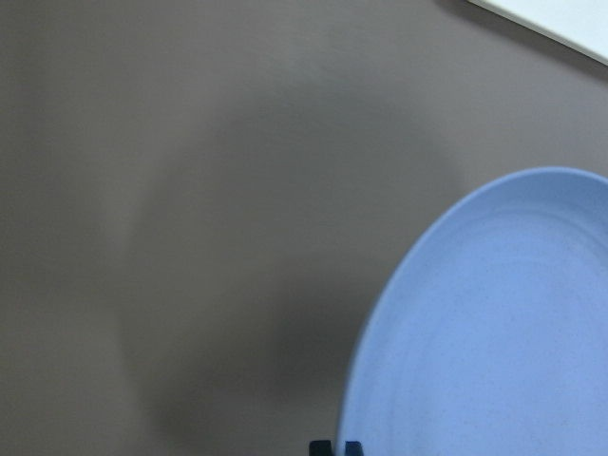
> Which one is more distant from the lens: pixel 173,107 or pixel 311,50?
pixel 311,50
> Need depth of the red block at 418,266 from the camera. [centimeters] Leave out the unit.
Red block not visible
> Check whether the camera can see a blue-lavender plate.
Yes
